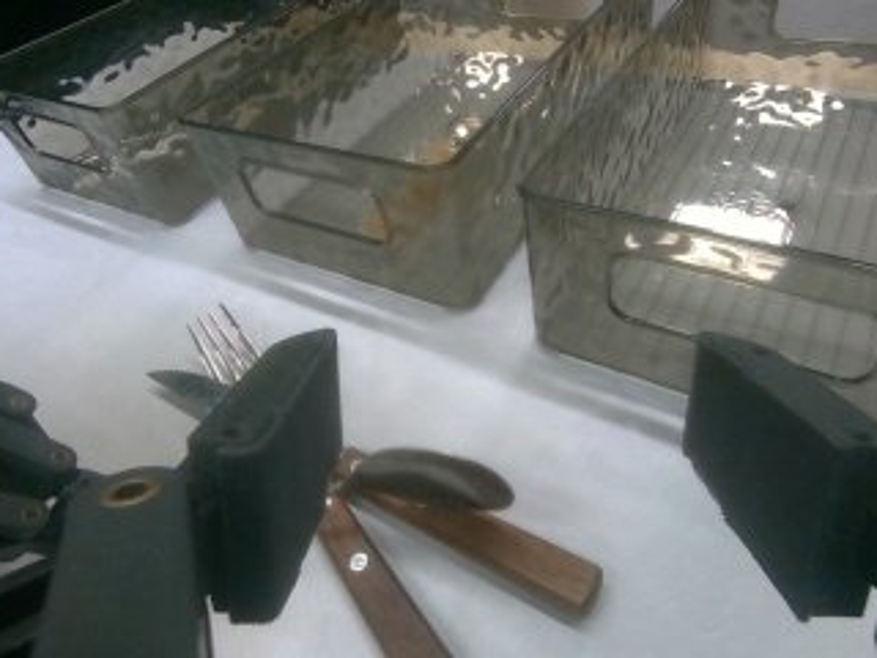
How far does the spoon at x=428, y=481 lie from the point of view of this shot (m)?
Depth: 0.192m.
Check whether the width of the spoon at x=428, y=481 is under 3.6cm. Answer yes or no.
yes
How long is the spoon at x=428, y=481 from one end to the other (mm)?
57mm or so.
